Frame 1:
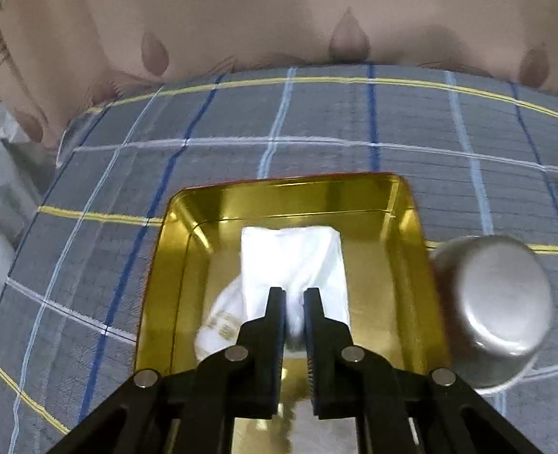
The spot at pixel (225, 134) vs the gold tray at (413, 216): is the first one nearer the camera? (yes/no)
No
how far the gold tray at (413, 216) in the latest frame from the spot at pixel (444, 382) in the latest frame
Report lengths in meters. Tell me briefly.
Roughly 0.132 m.
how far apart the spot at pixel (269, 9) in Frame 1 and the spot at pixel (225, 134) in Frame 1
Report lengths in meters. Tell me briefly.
I get 0.169 m.
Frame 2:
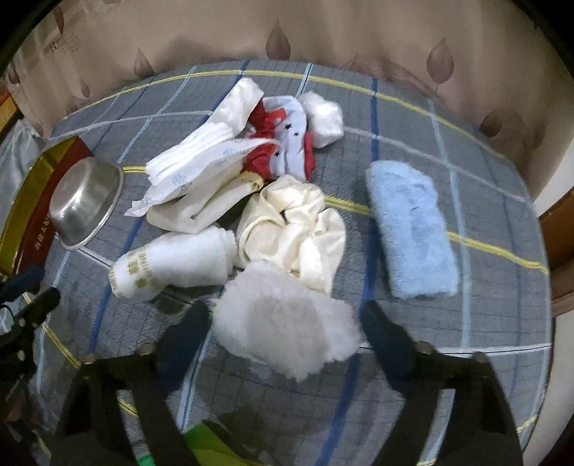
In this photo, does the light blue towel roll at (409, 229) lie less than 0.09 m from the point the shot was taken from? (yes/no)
No
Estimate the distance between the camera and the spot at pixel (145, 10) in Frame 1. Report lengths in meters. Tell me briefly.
It's about 0.300 m away.
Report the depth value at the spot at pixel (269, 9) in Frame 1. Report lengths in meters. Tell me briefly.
I'd say 0.288 m.
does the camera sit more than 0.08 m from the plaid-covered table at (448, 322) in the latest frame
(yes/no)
Yes
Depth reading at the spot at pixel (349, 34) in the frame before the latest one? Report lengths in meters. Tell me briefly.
Looks like 0.298 m.
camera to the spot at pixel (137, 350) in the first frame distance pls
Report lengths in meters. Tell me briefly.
It's roughly 0.154 m from the lens.
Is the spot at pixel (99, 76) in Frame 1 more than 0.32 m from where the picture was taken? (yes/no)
Yes
